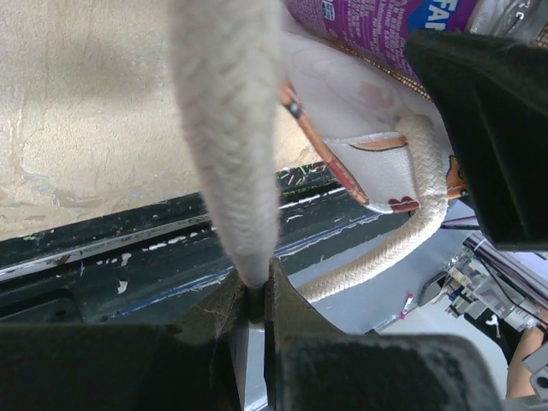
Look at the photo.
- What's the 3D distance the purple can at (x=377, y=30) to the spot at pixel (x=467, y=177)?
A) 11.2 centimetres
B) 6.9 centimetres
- B
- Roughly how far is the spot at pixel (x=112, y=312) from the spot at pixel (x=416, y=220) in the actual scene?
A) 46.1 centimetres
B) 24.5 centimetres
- B
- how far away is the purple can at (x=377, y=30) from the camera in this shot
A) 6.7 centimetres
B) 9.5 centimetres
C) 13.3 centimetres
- C
